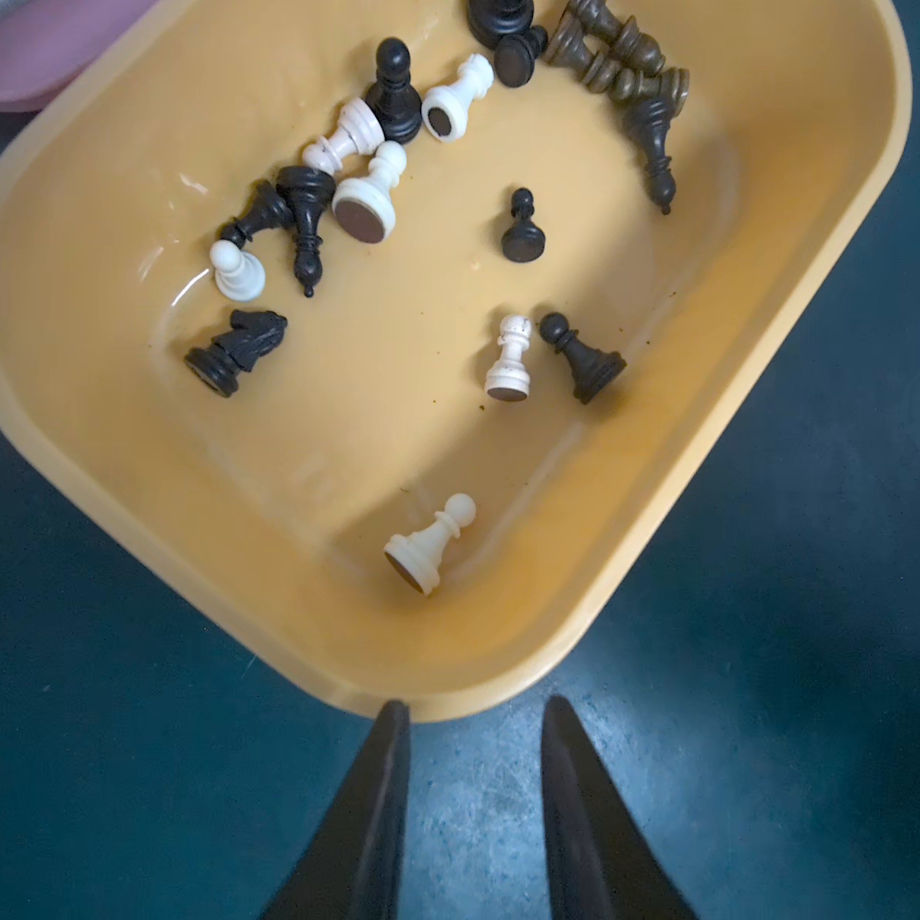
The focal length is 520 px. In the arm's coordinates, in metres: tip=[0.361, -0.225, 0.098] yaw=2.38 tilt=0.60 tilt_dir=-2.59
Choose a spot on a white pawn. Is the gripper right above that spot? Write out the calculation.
White pawn: at (416, 550)
Spot straight below the gripper: (458, 697)
Gap right in the picture ≈ -0.007 m
Gap up in the picture ≈ 0.028 m
Picture right, in the arm's axes = (cos(yaw), sin(yaw)) = (cos(2.38), sin(2.38)) = (-0.724, 0.690)
Picture up, in the arm's axes = (-sin(yaw), cos(yaw)) = (-0.690, -0.724)
Move = gap right × picture right + gap up × picture up = -0.007 × (-0.724, 0.690) + 0.028 × (-0.690, -0.724) = (-0.014, -0.025) m
Target = tip + move = (0.361, -0.225) + (-0.014, -0.025) = (0.347, -0.250) m
Length of the move = √((-0.014)² + (-0.025)²) = 0.029 m
Lined up (within 0.02 m)? 0.029 ≥ 0.02, so no
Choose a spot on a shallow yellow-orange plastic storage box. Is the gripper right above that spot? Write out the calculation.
Shallow yellow-orange plastic storage box: at (258, 490)
Spot straight below the gripper: (458, 697)
Gap right in the picture ≈ -0.058 m
Gap up in the picture ≈ 0.046 m
Picture right, in the arm's axes = (cos(yaw), sin(yaw)) = (cos(2.38), sin(2.38)) = (-0.724, 0.690)
Picture up, in the arm's axes = (-sin(yaw), cos(yaw)) = (-0.690, -0.724)
Move = gap right × picture right + gap up × picture up = -0.058 × (-0.724, 0.690) + 0.046 × (-0.690, -0.724) = (0.010, -0.073) m
Target = tip + move = (0.361, -0.225) + (0.010, -0.073) = (0.371, -0.298) m
Length of the move = √(0.010² + (-0.073)²) = 0.074 m
Lined up (within 0.02 m)? 0.074 ≥ 0.02, so no
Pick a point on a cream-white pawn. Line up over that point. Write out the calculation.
Cream-white pawn: at (238, 266)
Spot straight below the gripper: (458, 697)
Gap right in the picture ≈ -0.062 m
Gap up in the picture ≈ 0.110 m
Picture right, in the arm's axes = (cos(yaw), sin(yaw)) = (cos(2.38), sin(2.38)) = (-0.724, 0.690)
Picture up, in the arm's axes = (-sin(yaw), cos(yaw)) = (-0.690, -0.724)
Move = gap right × picture right + gap up × picture up = -0.062 × (-0.724, 0.690) + 0.110 × (-0.690, -0.724) = (-0.031, -0.122) m
Target = tip + move = (0.361, -0.225) + (-0.031, -0.122) = (0.330, -0.347) m
Length of the move = √((-0.031)² + (-0.122)²) = 0.126 m
Already lined up (within 0.02 m)? 0.126 ≥ 0.02, so no
